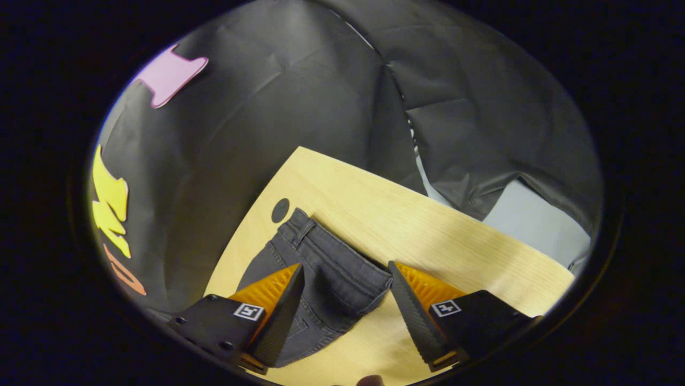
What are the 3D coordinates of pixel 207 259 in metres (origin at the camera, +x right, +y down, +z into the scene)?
(-0.397, 0.205, 0.353)

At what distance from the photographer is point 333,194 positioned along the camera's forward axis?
0.226 meters

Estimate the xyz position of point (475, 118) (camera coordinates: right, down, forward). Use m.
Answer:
(0.491, -0.330, 0.428)

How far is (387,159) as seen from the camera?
24.39 inches

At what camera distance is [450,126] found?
1.672 feet

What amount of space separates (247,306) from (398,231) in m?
0.137

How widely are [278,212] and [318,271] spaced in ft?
0.523

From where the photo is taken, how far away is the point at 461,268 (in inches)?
3.89

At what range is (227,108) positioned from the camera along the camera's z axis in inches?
10.27

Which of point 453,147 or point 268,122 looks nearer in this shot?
point 268,122

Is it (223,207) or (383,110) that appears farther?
(383,110)

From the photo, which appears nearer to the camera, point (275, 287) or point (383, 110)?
point (275, 287)

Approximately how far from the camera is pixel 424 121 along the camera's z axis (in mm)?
538

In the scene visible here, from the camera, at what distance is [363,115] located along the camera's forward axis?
43.9 cm

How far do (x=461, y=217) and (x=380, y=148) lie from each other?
1.561ft

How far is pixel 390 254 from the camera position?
14.1 cm

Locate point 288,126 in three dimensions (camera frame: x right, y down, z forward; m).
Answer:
(-0.132, -0.192, 0.366)

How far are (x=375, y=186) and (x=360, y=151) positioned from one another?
1.092 feet

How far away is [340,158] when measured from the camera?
1.564 ft

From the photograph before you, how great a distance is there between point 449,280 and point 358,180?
0.531 feet

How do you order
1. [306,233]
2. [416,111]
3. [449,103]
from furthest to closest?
[416,111], [449,103], [306,233]

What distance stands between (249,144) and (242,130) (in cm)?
4.3

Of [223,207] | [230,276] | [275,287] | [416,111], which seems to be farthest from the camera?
[416,111]
